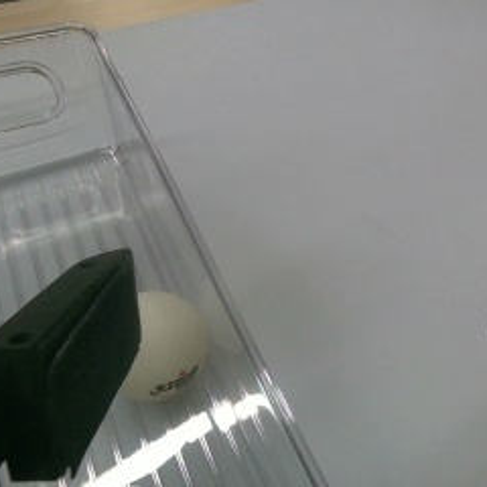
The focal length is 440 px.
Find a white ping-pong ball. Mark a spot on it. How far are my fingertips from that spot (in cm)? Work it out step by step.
Where the fingertips would meet: at (310, 272), depth: about 11.4 cm
White ping-pong ball: at (165, 345), depth: about 15.5 cm
Forward = object depth - fingertip depth = 15.5 - 11.4 = 4.1 cm
Right of the fingertips: about -4.7 cm
Down from the fingertips: about 2.9 cm
Distance = sqrt(forward^2 + right^2 + down^2) = sqrt(4.1^2 + (-4.7)^2 + 2.9^2) = 6.9 cm
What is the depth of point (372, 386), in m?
0.191
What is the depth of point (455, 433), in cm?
18.3
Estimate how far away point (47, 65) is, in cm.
20.3
